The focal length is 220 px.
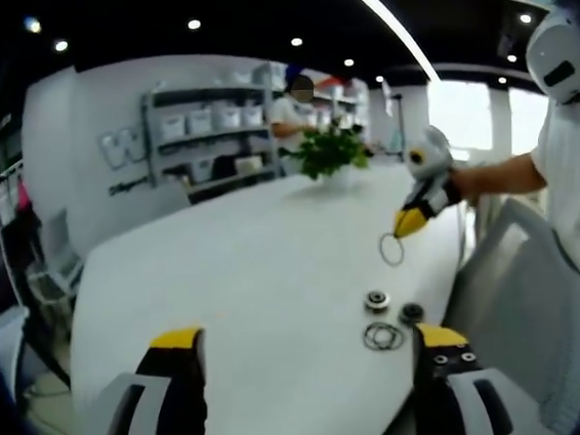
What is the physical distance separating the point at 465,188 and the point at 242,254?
0.51 metres

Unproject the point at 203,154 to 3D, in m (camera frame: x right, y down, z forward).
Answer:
(-1.127, -0.828, 2.598)

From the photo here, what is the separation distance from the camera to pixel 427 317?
25.9 centimetres

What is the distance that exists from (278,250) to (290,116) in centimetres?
142.2

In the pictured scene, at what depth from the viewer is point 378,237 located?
52.9 centimetres

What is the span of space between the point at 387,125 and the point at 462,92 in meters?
2.06

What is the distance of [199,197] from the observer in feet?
8.52

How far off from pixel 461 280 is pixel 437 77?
5.24 m

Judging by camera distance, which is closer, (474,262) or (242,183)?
(474,262)

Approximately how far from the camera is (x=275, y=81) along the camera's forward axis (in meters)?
2.50

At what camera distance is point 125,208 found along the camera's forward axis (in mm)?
1107

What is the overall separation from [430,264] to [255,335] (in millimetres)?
368

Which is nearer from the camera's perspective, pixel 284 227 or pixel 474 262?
pixel 474 262

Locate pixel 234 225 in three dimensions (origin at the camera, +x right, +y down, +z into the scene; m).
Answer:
(-0.198, 0.028, 0.755)

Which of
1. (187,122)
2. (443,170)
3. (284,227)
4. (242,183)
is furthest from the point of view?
(242,183)

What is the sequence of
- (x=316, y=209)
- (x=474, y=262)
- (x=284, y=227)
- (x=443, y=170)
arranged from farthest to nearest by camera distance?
(x=316, y=209)
(x=284, y=227)
(x=474, y=262)
(x=443, y=170)

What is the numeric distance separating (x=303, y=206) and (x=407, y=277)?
21.73 inches

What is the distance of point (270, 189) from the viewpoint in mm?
1229

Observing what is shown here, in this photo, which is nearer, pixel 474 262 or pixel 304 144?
pixel 474 262

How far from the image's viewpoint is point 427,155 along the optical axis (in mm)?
274

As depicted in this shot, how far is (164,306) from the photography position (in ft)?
1.20

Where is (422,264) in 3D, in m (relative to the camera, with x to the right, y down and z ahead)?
(0.276, 0.096, 0.388)

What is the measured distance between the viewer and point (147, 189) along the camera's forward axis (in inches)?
87.41
